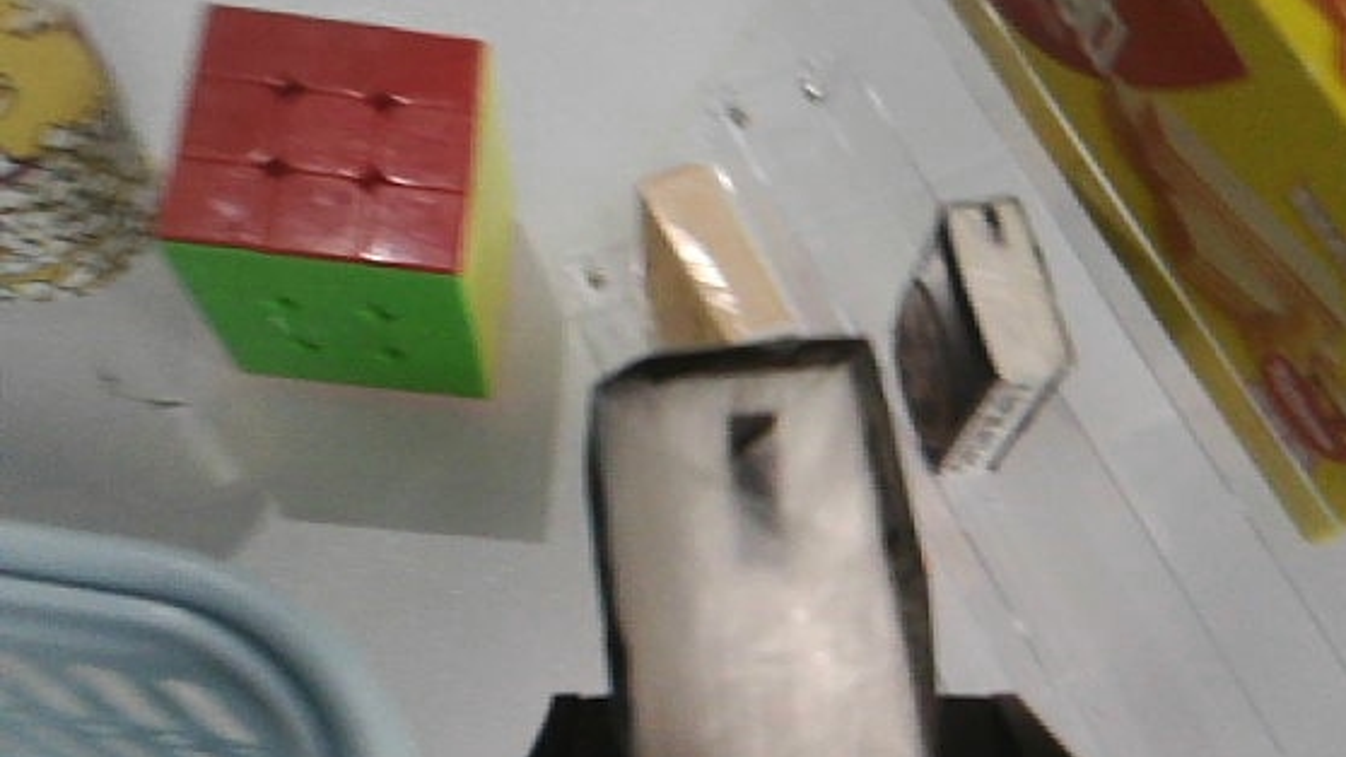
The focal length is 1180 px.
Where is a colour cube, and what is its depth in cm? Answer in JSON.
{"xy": [334, 206], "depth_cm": 36.4}
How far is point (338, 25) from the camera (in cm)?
38.8
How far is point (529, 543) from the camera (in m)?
0.433
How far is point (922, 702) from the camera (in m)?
0.086
